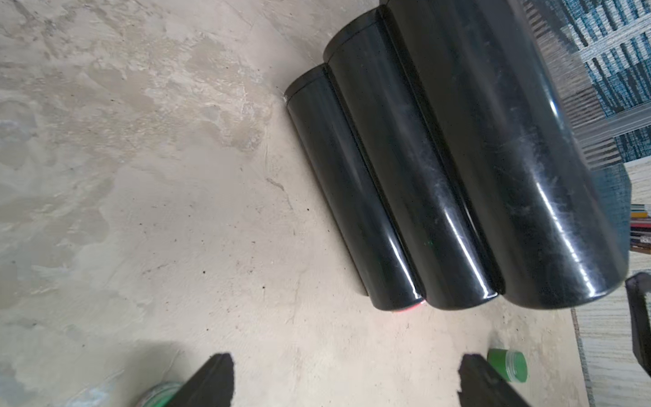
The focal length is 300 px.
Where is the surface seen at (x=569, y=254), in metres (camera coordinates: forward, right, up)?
(0.150, 0.129, -0.025)

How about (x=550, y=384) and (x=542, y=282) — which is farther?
(x=550, y=384)

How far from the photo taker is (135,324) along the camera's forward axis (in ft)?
0.595

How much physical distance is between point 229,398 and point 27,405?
0.121 metres

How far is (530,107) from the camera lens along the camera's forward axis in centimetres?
14.9

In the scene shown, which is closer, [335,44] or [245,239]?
[335,44]

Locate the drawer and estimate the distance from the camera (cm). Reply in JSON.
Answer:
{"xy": [445, 159], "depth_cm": 18.8}

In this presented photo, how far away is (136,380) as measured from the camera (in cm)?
17.5

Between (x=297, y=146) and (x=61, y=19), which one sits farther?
(x=297, y=146)

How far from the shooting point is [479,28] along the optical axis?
15.2 cm

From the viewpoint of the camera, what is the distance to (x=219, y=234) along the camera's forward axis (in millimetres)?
220

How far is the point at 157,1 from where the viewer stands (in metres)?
0.238

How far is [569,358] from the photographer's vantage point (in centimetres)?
51.2

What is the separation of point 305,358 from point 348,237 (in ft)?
0.304

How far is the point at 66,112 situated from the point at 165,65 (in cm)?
6.8

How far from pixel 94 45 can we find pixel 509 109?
0.837 ft

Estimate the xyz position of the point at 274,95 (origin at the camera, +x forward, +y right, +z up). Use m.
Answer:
(0.278, -0.045, 0.092)

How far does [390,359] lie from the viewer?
0.277 metres
